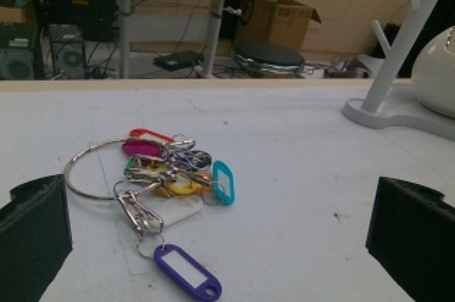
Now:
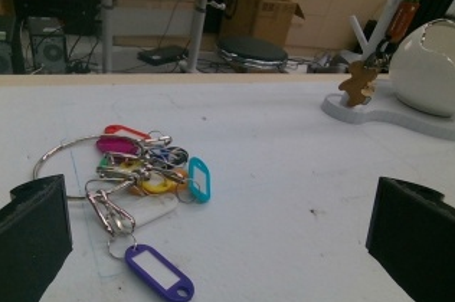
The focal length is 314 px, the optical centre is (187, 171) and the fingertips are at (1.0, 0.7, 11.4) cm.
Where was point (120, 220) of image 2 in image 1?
[147, 220]
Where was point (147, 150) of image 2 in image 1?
[172, 153]
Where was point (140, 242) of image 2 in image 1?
[168, 242]
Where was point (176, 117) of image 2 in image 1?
[198, 121]
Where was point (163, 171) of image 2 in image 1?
[189, 174]
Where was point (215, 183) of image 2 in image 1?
[238, 186]
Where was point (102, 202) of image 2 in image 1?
[131, 202]
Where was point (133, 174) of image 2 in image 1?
[159, 176]
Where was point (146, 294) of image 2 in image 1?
[175, 292]
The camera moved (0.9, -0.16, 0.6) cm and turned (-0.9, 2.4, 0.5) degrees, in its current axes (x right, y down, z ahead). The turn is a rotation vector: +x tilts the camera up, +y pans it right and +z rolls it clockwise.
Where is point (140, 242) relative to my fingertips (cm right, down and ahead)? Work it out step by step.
In image 1: (168, 242)
Lens distortion: small
Corrected for the turn = (168, 242) rotated by (0.9, -2.4, -0.5) degrees = (155, 237)
Shift in x = 155 - 140 = 15 px
Pixels from centre = 155 - 187 = -32 px
Depth = (focal length * move right - pixels from centre * move ahead) / shift = (314 * 0.9 - (-32) * 0.6) / 15 = (282.6 - (-19.2)) / 15 = 301.8 / 15 = 20.1 cm
Right of the camera = (x - centre x) * depth / focal length = (140 - 187) * 20.1 / 314 = -3.0 cm
Down from the camera = (y - centre y) * depth / focal length = (242 - 171) * 20.1 / 314 = 4.5 cm
Offset = (right, down, depth) - fingertips = (-3.0, 4.5, 20.1) - (1.0, 0.7, 11.4) = (-4.0, 3.8, 8.7) cm
Between the fingers? no
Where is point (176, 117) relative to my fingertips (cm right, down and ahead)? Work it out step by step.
In image 1: (198, 121)
Lens distortion: small
Corrected for the turn = (198, 121) rotated by (0.9, -2.4, -0.5) degrees = (184, 116)
Shift in x = 184 - 176 = 8 px, too small to triangulate
Depth ≈ 34.3 cm
Right of the camera = (x - centre x) * depth / focal length = (176 - 187) * 34.3 / 314 = -1.2 cm
Down from the camera = (y - centre y) * depth / focal length = (117 - 171) * 34.3 / 314 = -5.9 cm
Offset = (right, down, depth) - fingertips = (-1.2, -5.9, 34.3) - (1.0, 0.7, 11.4) = (-2.2, -6.6, 22.9) cm
Between the fingers? no
